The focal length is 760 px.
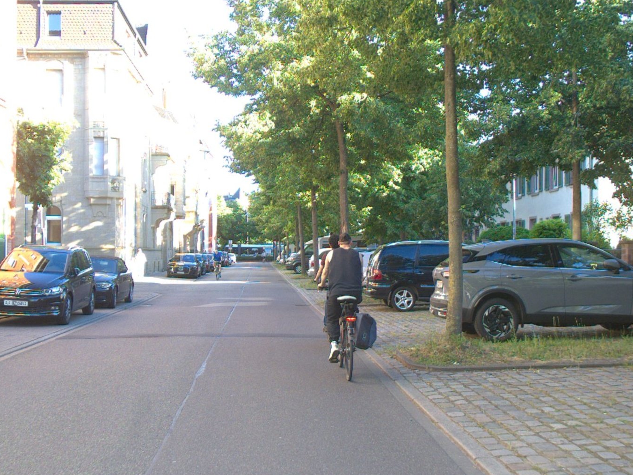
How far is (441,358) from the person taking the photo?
993 cm

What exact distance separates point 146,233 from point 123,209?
6960 millimetres

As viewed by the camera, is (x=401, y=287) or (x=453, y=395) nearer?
(x=453, y=395)

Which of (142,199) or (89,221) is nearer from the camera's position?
(89,221)

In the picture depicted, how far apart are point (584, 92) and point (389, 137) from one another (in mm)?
5146

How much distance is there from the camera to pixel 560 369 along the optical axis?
9.45 meters

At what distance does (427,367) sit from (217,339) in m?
4.49

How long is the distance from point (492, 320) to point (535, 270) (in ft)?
3.42

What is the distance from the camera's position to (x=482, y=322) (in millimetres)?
12453

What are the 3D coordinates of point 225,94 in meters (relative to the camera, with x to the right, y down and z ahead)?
(-2.70, -4.03, 22.29)

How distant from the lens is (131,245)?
45.8m

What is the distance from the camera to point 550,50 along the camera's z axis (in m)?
9.40

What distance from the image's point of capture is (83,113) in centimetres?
4058

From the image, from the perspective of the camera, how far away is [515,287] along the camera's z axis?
12457 millimetres

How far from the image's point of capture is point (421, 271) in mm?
19730

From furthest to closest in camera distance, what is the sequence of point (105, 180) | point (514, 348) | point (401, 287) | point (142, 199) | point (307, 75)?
point (142, 199) → point (105, 180) → point (401, 287) → point (307, 75) → point (514, 348)

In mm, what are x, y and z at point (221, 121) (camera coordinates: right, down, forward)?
(-2672, -3087, 21084)

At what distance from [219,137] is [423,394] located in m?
15.8

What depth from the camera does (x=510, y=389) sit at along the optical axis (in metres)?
8.07

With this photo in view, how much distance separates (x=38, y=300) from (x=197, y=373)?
24.8ft

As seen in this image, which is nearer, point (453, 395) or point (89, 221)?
point (453, 395)

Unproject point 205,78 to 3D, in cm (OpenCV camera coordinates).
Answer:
(-324, -441, 2195)

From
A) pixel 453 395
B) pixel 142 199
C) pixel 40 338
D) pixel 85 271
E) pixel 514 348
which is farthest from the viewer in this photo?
pixel 142 199
